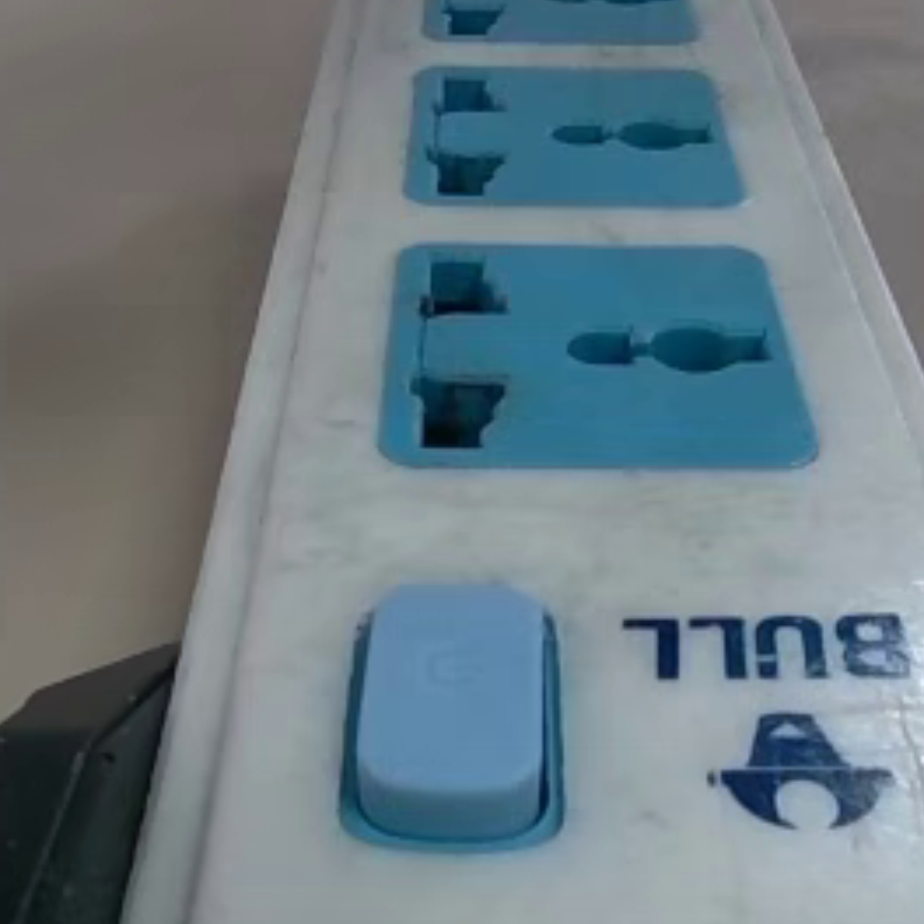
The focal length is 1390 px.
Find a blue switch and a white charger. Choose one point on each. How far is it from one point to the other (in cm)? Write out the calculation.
Blue switch: pixel (449, 761), depth ≈ 7.8 cm
White charger: pixel (631, 880), depth ≈ 7.5 cm
Difference across the image ≈ 1.2 cm
Depth difference = 7.8 - 7.5 = 0.3 cm
Total distance = √(difference across the image² + depth difference²) = √(1.2² + 0.3²) = 1.2 cm
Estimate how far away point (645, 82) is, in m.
0.155
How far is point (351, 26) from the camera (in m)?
0.171
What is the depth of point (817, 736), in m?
0.081
